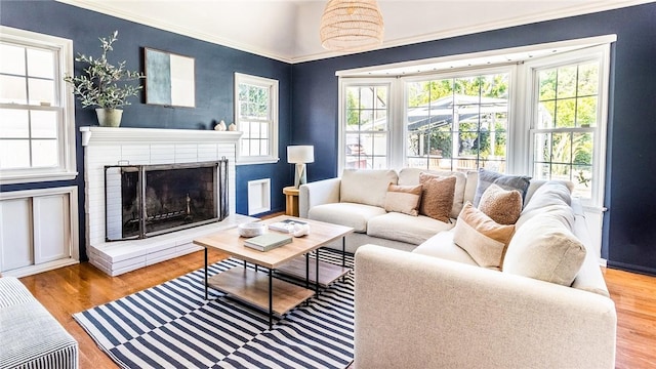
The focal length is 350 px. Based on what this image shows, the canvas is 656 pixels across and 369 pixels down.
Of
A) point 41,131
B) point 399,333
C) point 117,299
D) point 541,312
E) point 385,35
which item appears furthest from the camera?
point 385,35

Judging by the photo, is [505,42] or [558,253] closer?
[558,253]

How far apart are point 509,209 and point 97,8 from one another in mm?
4028

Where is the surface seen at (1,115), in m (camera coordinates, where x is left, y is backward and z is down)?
(2.73, -2.94, -0.58)

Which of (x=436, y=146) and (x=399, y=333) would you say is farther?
(x=436, y=146)

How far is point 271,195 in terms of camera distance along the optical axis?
5434 mm

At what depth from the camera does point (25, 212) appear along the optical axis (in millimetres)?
3080

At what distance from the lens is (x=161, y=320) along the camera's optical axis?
2359 mm

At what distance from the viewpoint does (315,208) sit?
388 centimetres

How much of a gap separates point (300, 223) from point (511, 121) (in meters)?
2.73

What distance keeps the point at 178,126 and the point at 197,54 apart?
0.92 metres

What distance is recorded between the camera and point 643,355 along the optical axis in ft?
6.57

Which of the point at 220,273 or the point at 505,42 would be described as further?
the point at 505,42

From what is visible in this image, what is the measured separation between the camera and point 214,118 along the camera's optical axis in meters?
4.55

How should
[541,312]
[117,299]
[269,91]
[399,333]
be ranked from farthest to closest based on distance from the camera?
[269,91]
[117,299]
[399,333]
[541,312]

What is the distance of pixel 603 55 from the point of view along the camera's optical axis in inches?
128

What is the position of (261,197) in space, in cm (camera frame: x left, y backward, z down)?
(100, -534, 19)

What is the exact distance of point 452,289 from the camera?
141 centimetres

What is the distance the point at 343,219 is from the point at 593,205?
95.5 inches

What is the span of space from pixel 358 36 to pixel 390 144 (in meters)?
2.34

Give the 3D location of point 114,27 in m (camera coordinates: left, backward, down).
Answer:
(2.13, -3.51, -1.57)

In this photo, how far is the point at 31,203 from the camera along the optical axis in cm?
310

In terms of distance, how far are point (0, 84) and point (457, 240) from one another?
386 cm
